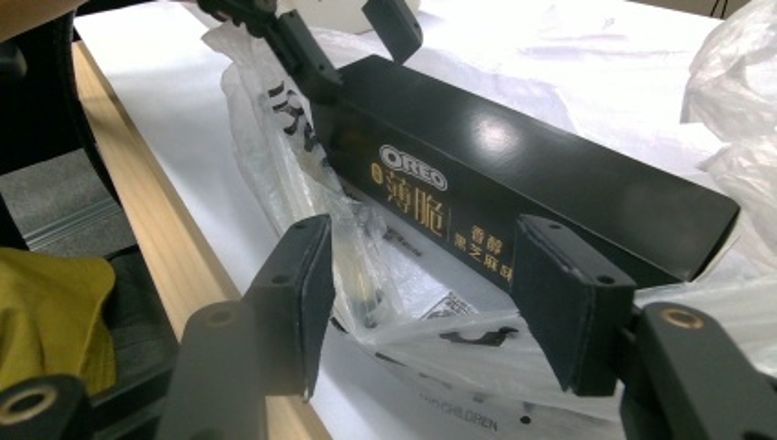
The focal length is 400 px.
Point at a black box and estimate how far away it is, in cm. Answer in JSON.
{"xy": [464, 165], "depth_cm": 15.7}
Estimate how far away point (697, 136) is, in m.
0.255
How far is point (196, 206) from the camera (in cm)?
23.2
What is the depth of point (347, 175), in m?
0.227
